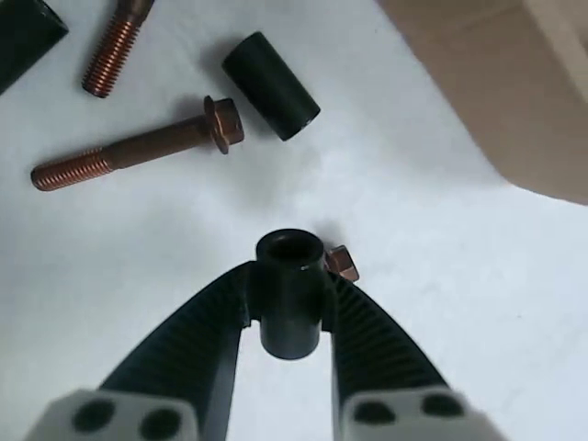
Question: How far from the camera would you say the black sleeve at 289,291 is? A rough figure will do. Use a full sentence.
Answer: Measured from the camera, the black sleeve at 289,291 is 11 cm away.

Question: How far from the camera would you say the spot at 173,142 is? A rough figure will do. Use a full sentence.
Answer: Measured from the camera, the spot at 173,142 is 14 cm away.

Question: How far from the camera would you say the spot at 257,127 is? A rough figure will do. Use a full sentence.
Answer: Measured from the camera, the spot at 257,127 is 15 cm away.

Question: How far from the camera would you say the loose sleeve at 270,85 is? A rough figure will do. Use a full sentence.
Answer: Measured from the camera, the loose sleeve at 270,85 is 13 cm away.

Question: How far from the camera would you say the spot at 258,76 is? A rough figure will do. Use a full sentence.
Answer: Measured from the camera, the spot at 258,76 is 13 cm away.

